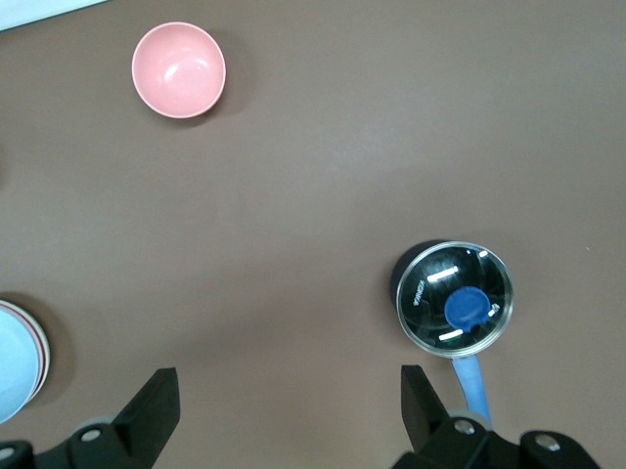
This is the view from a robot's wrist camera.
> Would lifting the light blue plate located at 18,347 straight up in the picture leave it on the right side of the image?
No
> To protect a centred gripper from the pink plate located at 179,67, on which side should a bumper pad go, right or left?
Left
